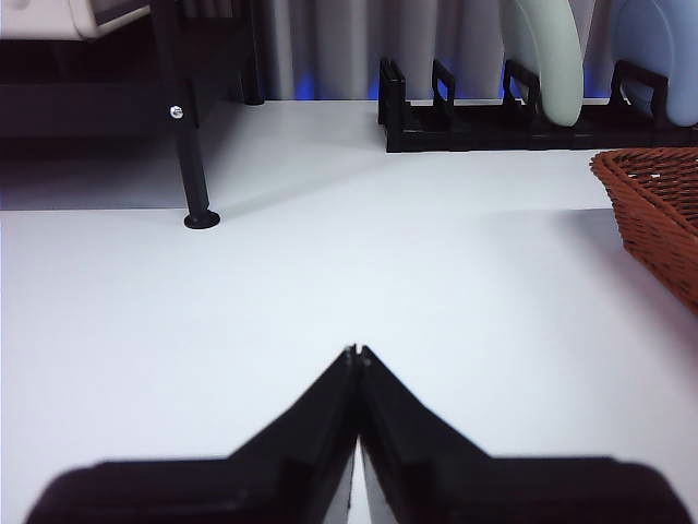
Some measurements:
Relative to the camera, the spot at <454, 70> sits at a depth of 0.77 meters.
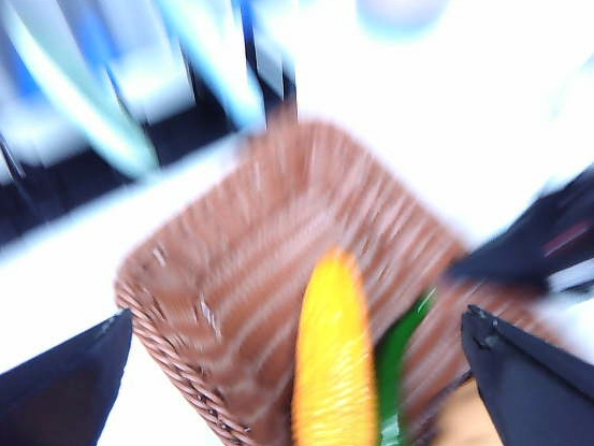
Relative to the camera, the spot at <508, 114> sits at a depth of 0.69 meters.
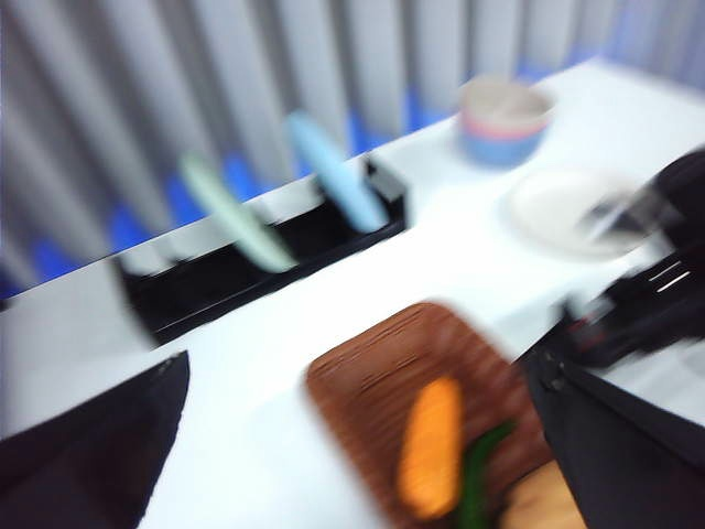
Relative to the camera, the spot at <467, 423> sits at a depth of 0.52 meters.
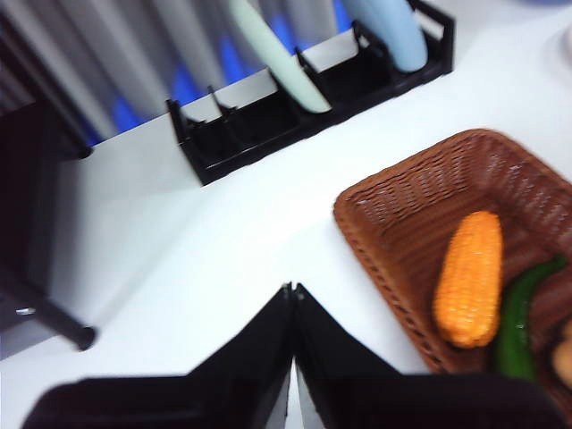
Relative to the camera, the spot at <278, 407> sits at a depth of 0.10 meters.
